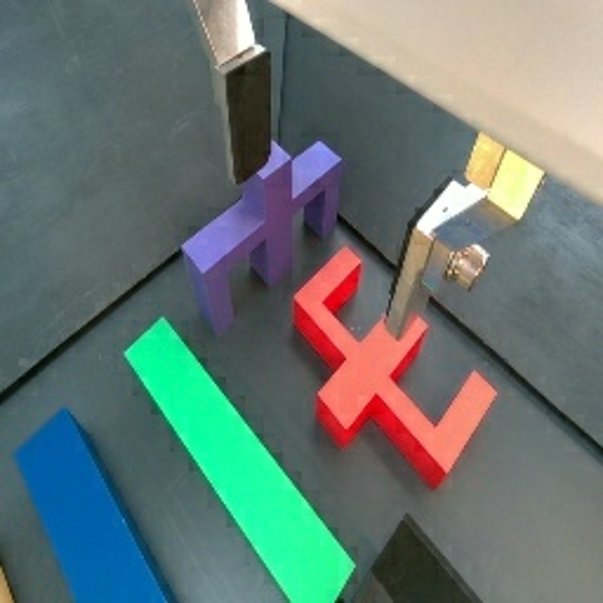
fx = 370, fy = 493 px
I'd like to know which is nearer the camera: the surface at (422, 168) or the surface at (267, 88). -> the surface at (267, 88)
What's farther from the viewpoint: the surface at (128, 566) or the surface at (74, 114)? -> the surface at (74, 114)
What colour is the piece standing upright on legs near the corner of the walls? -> The piece standing near the corner is purple.
I'm trying to figure out if the blue bar at pixel (90, 507) or the red notched block at pixel (389, 370) is closer to the camera. Which? -> the blue bar
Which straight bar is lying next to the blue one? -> The green bar.
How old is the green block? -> I can't tell how old the green block is from this photo.
